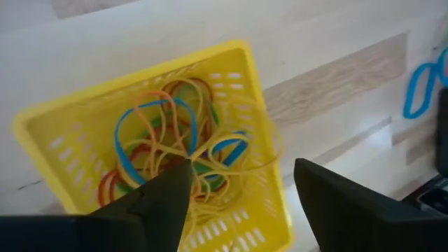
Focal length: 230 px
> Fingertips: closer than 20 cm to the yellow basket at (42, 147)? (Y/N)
Y
